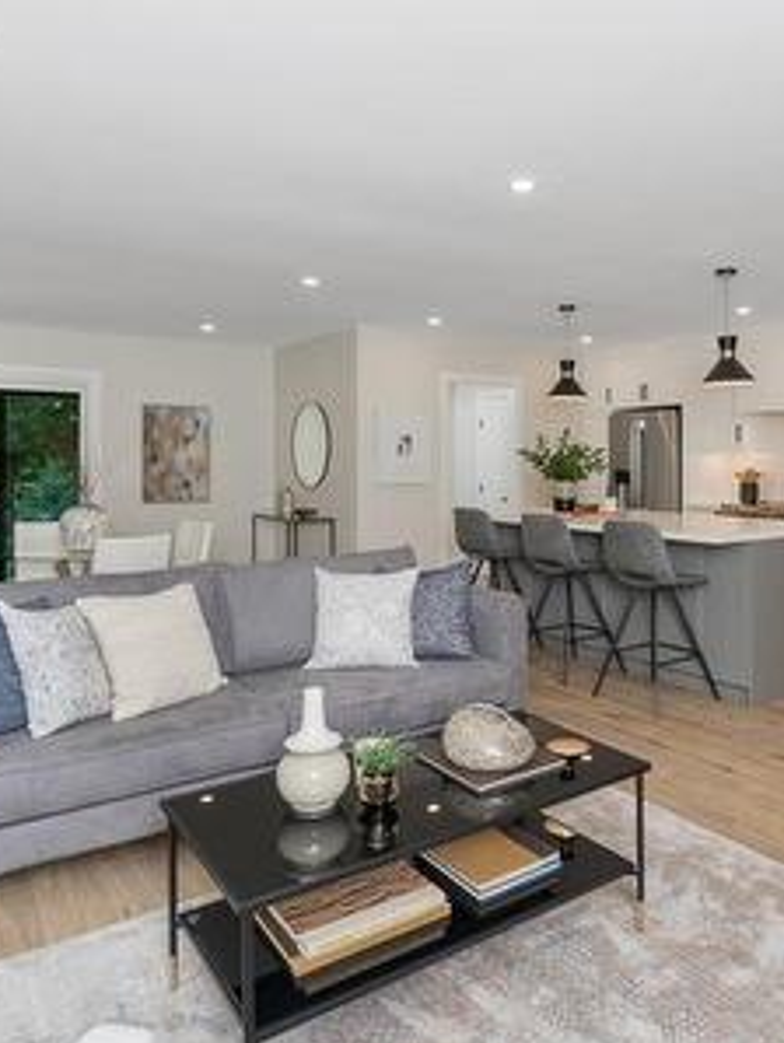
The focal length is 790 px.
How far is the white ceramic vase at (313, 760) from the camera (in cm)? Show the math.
Endpoints: (324, 689), (285, 805)
Physical span ≈ 30.2 cm
Span in pixels = √((324 - 285)² + (805 - 689)²) = 122 px
Distance = focal length × physical span / span in pixels = 790 × 30.2 / 122 = 195.6 cm
